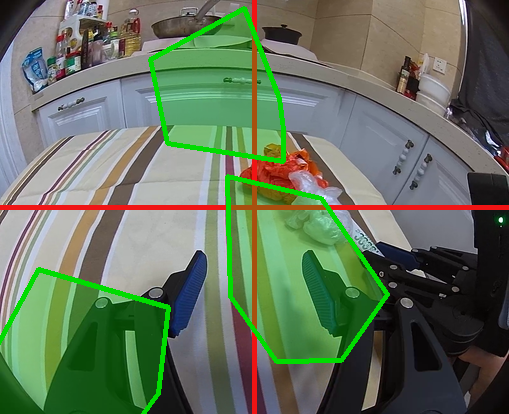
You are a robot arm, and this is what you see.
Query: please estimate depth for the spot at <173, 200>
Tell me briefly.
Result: 8.2 inches from the camera.
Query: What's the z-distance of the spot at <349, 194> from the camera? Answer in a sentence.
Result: It's roughly 10.4 inches from the lens.
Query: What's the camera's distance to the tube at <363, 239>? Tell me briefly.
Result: Approximately 7.3 inches.
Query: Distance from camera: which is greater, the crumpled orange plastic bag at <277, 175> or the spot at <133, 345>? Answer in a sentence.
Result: It's the crumpled orange plastic bag at <277, 175>.
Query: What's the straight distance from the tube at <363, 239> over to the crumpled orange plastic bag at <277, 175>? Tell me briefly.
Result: Around 4.6 inches.
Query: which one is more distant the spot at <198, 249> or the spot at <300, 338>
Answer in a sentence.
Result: I think the spot at <198, 249>.
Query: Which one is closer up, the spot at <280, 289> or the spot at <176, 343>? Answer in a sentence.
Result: That's the spot at <176, 343>.
